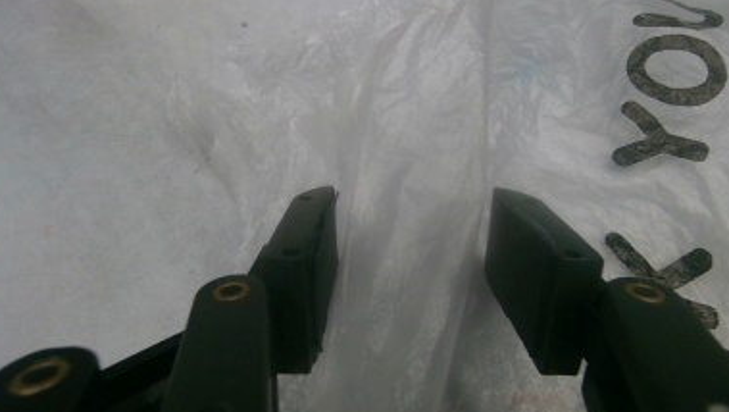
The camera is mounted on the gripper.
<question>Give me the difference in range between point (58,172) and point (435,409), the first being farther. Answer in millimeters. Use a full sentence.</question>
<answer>Point (58,172) sits deeper in the scene than point (435,409), by 40 millimeters.</answer>
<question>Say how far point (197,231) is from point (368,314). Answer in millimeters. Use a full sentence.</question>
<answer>distance from point (197,231) to point (368,314) is roughly 54 millimeters</answer>
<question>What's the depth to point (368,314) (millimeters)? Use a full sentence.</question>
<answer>Point (368,314) has a depth from the camera of 91 millimeters.</answer>
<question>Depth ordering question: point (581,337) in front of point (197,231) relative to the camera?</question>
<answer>Yep.</answer>
